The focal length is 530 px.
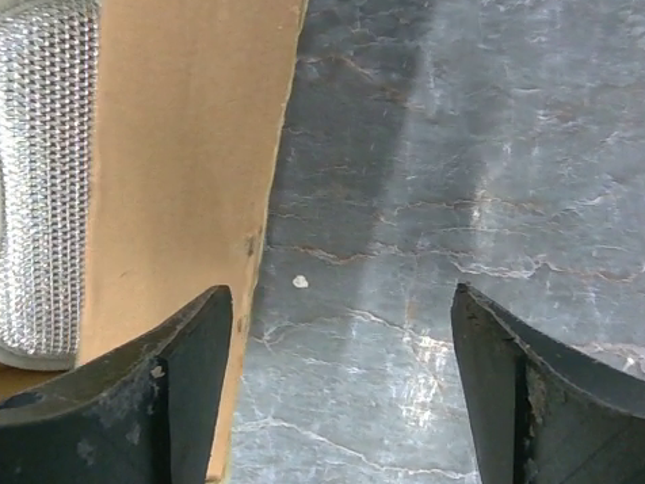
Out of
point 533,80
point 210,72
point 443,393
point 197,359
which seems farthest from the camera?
point 443,393

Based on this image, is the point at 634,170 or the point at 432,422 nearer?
the point at 634,170

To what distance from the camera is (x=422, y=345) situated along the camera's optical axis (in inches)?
9.91

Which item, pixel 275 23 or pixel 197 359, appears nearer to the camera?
pixel 197 359

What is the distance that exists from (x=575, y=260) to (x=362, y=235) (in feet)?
0.316

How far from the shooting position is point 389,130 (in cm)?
23.3

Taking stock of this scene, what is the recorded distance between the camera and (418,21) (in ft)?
0.727

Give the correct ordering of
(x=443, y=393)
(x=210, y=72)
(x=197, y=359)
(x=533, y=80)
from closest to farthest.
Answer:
(x=197, y=359) < (x=210, y=72) < (x=533, y=80) < (x=443, y=393)

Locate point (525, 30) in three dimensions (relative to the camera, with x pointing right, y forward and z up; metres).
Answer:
(0.085, 0.215, 0.088)

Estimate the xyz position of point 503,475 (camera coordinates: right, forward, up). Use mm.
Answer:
(36, 104, -46)

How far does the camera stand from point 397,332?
252 mm

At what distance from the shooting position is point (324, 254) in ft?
0.821

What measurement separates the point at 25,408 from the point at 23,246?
0.437ft

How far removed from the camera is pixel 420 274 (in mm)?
245

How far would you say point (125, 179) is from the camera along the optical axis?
0.144 m

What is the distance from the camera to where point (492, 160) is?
0.228m

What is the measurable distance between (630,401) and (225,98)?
11.7cm

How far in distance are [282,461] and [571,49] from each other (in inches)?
9.44

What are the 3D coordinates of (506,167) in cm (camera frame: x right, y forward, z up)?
(8.1, 22.8, 3.3)

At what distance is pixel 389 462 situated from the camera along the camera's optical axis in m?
0.268

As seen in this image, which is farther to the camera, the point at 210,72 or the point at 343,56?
the point at 343,56

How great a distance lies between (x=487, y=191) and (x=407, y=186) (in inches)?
1.40

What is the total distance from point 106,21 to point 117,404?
0.312 feet
